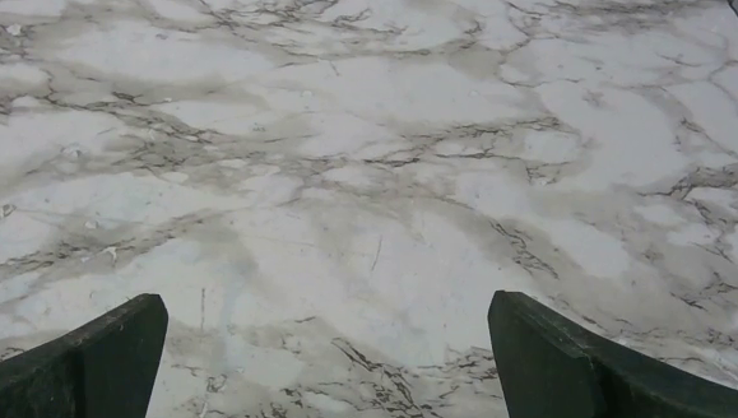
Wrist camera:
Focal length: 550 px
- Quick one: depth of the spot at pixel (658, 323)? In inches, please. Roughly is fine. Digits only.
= 10
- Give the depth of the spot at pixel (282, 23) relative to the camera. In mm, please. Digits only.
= 375
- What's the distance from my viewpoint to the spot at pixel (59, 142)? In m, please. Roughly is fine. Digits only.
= 0.29
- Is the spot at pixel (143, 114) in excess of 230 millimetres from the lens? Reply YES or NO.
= YES
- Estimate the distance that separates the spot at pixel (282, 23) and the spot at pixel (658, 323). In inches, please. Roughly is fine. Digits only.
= 11
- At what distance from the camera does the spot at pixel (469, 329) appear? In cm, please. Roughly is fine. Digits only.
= 24
